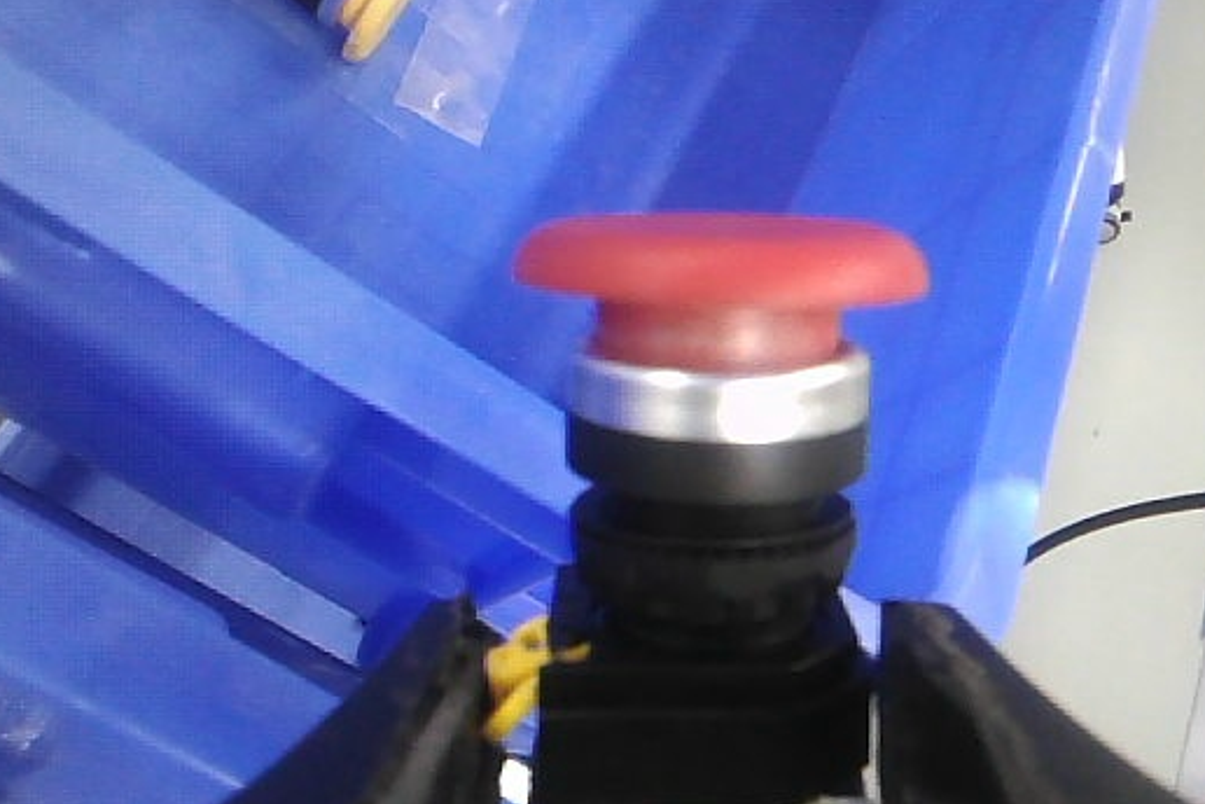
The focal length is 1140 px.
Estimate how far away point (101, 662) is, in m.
0.136
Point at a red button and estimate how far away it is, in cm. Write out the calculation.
Pixel: (729, 295)
Endpoints: (546, 288), (906, 299)
Size in pixels = √((906 - 546)² + (299 - 288)²) = 360 px
Physical size ≈ 3.2 cm
Distance from the camera = focal length · physical size / size in pixels = 1140 · 3.2 / 360 = 10.1 cm
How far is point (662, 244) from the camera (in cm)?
9.6
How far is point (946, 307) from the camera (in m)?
0.265
